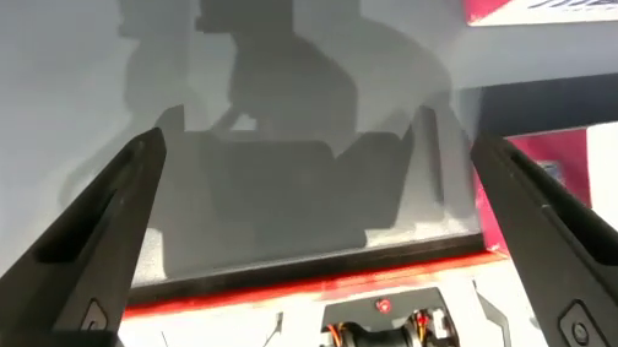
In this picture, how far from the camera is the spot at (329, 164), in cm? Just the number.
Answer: 15.1
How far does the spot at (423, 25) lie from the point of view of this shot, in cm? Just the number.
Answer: 15.5
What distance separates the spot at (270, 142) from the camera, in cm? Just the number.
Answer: 14.9
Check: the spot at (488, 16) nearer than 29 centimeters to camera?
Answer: yes
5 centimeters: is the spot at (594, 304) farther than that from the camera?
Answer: yes
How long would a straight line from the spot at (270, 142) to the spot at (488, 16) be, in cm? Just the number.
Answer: 9.1
